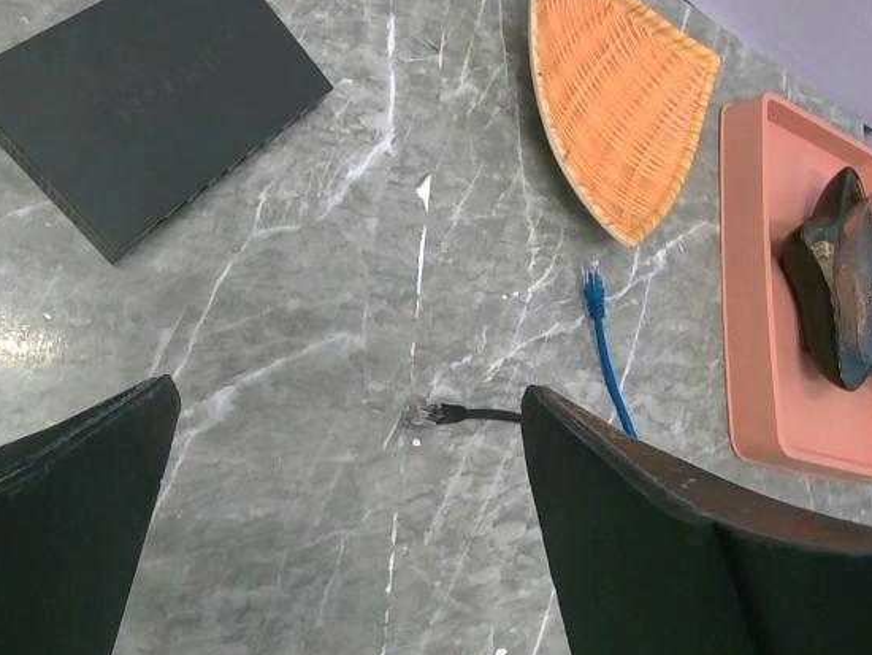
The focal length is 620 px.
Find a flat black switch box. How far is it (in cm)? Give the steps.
Position in the image: (141, 95)
Opposite edges: (82, 11), (214, 181)
Size in pixels = sqrt((214 - 82)^2 + (181 - 11)^2) = 215 px
Real size ≈ 10.1 cm
Depth = focal length * real size / size in pixels = 620 * 10.1 / 215 = 29.1 cm
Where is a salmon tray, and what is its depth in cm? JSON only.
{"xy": [760, 303], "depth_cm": 51.9}
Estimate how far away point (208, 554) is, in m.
0.310
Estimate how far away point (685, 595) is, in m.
0.071
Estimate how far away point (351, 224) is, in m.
0.378
